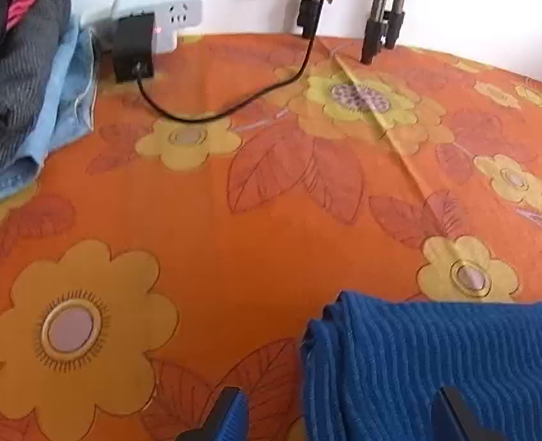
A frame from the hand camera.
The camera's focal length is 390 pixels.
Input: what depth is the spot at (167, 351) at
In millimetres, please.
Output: 158 millimetres.
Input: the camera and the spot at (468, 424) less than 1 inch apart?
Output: No.
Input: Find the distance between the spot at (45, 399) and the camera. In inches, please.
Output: 5.4 inches.
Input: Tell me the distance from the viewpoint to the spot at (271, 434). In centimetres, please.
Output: 13.4 centimetres.
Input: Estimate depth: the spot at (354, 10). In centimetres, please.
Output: 44.3 centimetres.
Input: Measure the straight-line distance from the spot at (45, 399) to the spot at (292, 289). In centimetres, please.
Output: 12.8 centimetres.
